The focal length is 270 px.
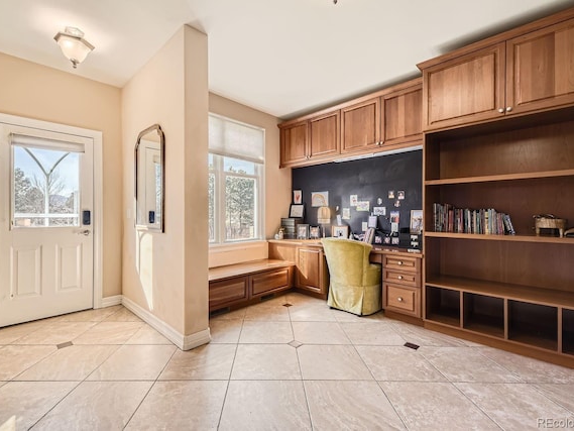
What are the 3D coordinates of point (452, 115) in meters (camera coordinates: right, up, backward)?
(1.52, 0.92, -2.55)

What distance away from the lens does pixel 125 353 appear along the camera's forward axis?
2196 millimetres

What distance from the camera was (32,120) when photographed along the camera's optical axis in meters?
2.74

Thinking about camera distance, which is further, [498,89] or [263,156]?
[263,156]

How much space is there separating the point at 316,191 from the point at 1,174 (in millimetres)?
3757

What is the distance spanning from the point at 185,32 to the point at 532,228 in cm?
354

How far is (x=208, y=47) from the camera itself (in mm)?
2569

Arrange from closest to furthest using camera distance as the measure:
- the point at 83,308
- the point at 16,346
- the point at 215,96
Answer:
the point at 16,346 < the point at 83,308 < the point at 215,96

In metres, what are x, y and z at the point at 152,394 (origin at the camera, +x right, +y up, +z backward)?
(-0.87, -1.15, -1.72)

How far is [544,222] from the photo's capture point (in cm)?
233

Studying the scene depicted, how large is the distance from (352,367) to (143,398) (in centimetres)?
144

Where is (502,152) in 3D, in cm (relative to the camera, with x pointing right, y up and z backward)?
(209, 61, -270)

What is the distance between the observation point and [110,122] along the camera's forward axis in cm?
327

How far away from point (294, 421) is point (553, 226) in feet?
8.18

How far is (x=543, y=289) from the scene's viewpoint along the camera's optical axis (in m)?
2.49

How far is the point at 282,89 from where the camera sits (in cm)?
350

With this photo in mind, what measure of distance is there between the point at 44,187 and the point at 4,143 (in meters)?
0.51

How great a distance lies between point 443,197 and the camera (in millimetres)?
3025

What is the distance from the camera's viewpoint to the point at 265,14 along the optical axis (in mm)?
2190

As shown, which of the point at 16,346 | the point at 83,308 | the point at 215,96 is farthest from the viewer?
the point at 215,96

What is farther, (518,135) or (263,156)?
(263,156)

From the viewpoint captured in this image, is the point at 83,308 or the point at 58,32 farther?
the point at 83,308

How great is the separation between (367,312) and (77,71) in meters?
4.21
